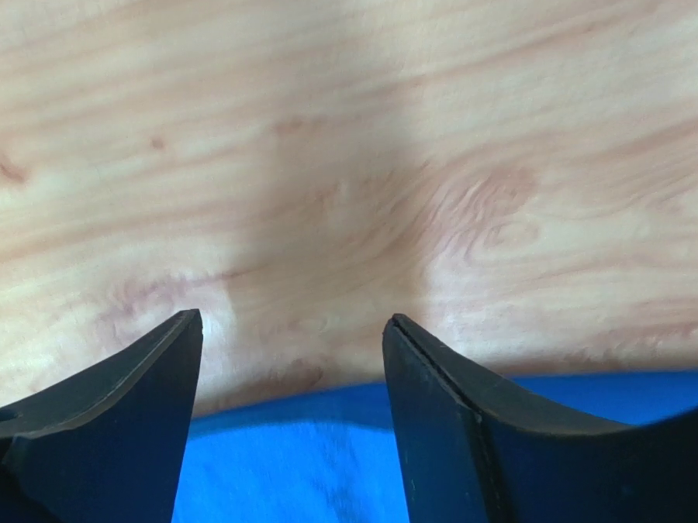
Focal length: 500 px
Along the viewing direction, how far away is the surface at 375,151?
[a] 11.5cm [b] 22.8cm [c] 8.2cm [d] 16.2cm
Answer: d
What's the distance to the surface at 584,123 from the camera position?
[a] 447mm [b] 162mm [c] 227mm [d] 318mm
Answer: b
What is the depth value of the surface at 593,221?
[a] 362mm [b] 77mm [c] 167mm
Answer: c
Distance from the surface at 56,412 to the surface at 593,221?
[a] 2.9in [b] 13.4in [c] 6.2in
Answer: c
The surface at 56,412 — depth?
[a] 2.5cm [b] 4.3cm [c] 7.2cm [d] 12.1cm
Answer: c
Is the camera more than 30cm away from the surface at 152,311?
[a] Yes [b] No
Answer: b
